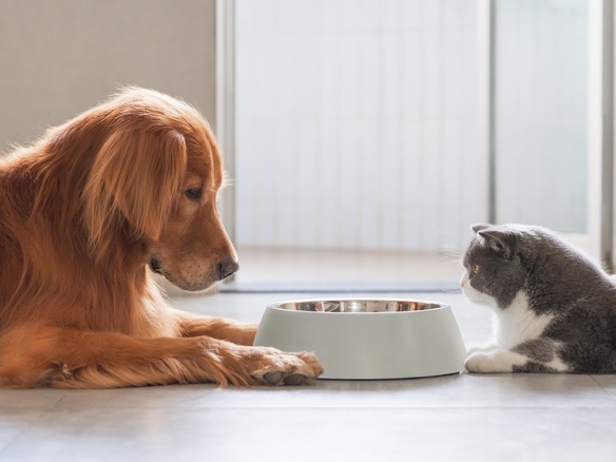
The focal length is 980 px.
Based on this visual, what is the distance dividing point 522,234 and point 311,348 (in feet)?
1.87

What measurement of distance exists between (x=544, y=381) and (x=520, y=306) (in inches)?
8.9

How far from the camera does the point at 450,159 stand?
19.9 feet

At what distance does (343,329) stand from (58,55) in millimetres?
2456

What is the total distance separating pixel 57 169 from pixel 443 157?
4204 mm

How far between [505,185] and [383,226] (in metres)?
1.21

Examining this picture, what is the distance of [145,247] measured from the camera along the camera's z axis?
2.15 metres

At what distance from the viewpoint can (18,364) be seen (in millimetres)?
1969

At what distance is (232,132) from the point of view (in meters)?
4.24

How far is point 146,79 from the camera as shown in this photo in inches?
158

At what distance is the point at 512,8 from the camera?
5.04m

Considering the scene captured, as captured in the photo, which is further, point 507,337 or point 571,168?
point 571,168

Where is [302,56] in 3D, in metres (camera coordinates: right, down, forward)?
(-0.04, -1.11, 6.29)

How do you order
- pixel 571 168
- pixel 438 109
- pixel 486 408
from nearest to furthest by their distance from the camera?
1. pixel 486 408
2. pixel 571 168
3. pixel 438 109

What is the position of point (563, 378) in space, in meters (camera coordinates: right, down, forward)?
(0.53, 0.31, 2.04)

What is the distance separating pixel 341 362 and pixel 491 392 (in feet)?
1.03

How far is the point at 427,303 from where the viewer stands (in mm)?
2215

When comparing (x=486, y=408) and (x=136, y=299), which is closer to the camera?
(x=486, y=408)

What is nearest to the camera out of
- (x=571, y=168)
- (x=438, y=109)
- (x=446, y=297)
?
(x=446, y=297)

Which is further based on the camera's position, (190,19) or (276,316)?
(190,19)

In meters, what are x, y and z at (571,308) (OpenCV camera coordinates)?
(0.57, 0.17, 2.11)

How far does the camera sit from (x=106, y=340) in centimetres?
199

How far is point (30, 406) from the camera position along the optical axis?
1.78 m
